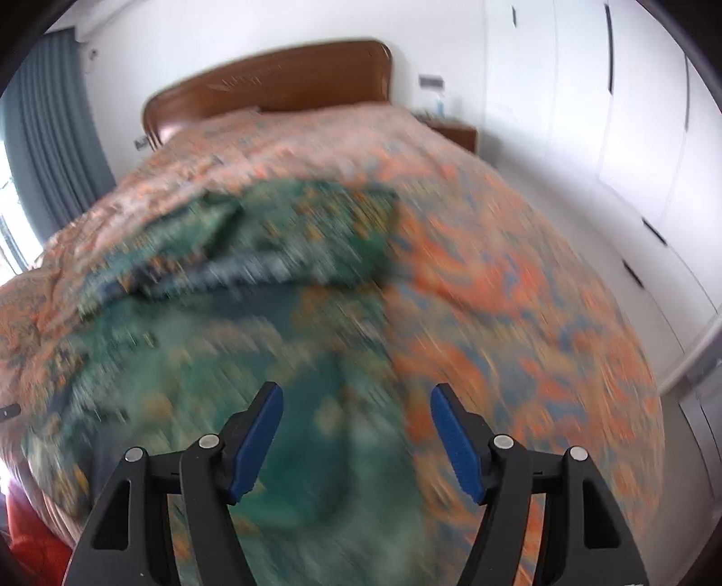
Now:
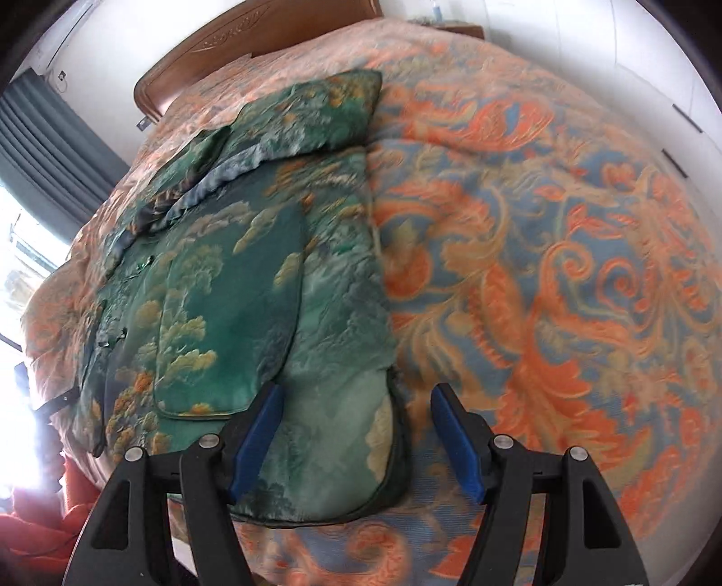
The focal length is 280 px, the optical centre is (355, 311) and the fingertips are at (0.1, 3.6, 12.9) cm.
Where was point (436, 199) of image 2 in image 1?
[443, 362]
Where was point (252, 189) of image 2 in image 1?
[274, 306]
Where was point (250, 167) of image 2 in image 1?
[272, 280]
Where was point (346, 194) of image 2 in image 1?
[373, 347]
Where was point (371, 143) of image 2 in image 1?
[384, 281]
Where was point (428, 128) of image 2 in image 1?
[437, 277]
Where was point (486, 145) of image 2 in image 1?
[485, 307]
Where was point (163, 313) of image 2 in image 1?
[182, 420]
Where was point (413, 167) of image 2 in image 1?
[425, 325]
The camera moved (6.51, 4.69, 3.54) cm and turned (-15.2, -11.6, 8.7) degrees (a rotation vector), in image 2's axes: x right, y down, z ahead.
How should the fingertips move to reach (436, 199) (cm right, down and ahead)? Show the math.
In image 1: (443, 362)
Lens distortion: small
With the camera's turn undone = (443, 362) rotated by (15.2, 11.6, -8.7) degrees = (511, 269)
Parallax in x = 511 - 436 = 75 px
Pixels from centre = 511 - 355 = 156 px
Depth = (focal length · move right - pixels from centre · move ahead) / parallax = (280 · 6.51 - 156 · 3.54) / 75 = (1822.8 - 552.24) / 75 = 1270.56 / 75 = 16.9 cm
Right of the camera ≈ 5.3 cm
Down from the camera ≈ -7.4 cm
Offset = (right, down, depth) - fingertips = (5.3, -7.4, 16.9) - (0.1, 3.6, 12.9) = (5.2, -11.0, 4.0) cm
Would closing now pinch that exact spot? no
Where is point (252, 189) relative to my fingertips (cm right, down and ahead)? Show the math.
In image 1: (274, 306)
Lens distortion: too large to triangulate
Depth ≈ 22.1 cm
Right of the camera ≈ -9.3 cm
Down from the camera ≈ -10.9 cm
Offset = (right, down, depth) - fingertips = (-9.3, -10.9, 22.1) - (0.1, 3.6, 12.9) = (-9.4, -14.5, 9.2) cm
Would closing now pinch that exact spot? no
